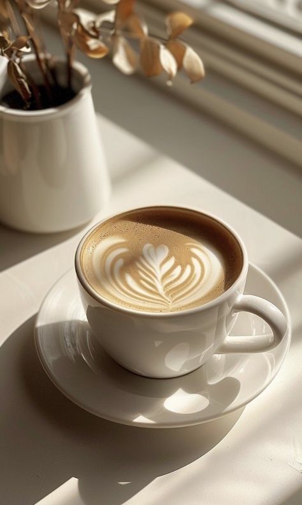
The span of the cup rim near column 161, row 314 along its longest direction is 95 mm.
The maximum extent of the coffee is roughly 95 mm.
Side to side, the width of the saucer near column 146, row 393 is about 138 mm.
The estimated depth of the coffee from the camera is 615 mm.
